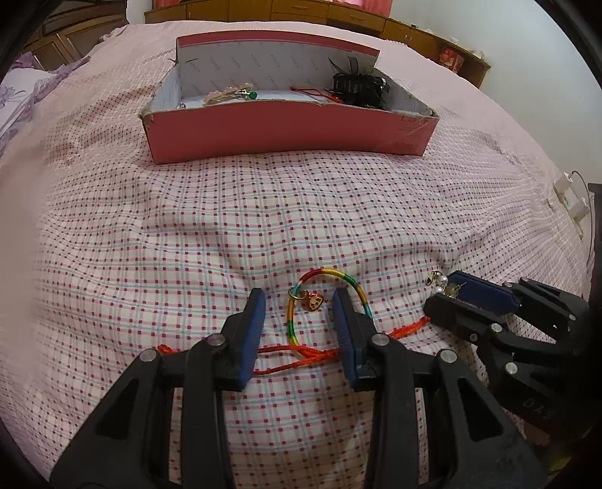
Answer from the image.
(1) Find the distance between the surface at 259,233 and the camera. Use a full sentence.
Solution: The surface at 259,233 has a depth from the camera of 12.7 centimeters.
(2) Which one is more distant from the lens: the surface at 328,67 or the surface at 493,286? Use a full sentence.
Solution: Of the surface at 328,67 and the surface at 493,286, the camera is farther from the surface at 328,67.
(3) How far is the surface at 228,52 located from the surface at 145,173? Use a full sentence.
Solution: The vector from the surface at 228,52 to the surface at 145,173 has a length of 19.3 centimeters.
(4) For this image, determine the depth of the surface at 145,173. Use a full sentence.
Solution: The z-distance from the camera to the surface at 145,173 is 13.8 centimeters.
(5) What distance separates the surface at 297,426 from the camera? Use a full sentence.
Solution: The z-distance from the camera to the surface at 297,426 is 7.6 centimeters.
